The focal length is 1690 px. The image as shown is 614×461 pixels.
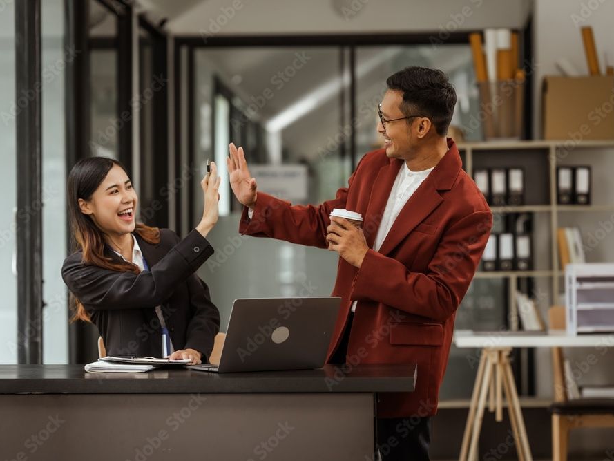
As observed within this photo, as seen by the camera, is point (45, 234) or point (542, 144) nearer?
point (45, 234)

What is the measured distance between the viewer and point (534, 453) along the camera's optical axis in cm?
1007

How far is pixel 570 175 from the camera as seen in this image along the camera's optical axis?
9.75 m

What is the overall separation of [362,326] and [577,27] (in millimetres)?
6107

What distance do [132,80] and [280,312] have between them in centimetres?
666

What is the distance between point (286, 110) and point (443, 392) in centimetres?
217

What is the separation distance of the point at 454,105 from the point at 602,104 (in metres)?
5.03

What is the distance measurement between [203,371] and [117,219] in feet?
3.32

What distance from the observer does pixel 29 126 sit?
756 cm

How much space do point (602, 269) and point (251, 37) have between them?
4.01m

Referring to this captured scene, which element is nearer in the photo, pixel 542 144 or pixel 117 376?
pixel 117 376

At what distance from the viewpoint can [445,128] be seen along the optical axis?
4678 millimetres

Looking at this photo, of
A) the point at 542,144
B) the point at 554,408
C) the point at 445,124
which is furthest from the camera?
the point at 542,144

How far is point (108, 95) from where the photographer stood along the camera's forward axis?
9692mm

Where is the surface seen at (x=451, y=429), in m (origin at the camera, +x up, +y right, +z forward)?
(-1.19, 0.86, 10.06)

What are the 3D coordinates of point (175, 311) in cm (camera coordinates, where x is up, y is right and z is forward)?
(-24, -39, 504)

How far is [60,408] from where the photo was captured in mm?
3863

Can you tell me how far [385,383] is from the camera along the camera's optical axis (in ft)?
12.2

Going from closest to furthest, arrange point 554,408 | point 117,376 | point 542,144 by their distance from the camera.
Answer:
point 117,376, point 554,408, point 542,144

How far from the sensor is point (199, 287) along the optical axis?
5.23 metres

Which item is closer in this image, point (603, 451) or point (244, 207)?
point (244, 207)

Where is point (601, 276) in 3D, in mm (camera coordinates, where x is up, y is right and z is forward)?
(-219, 1415, 8095)

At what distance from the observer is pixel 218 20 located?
37.1ft
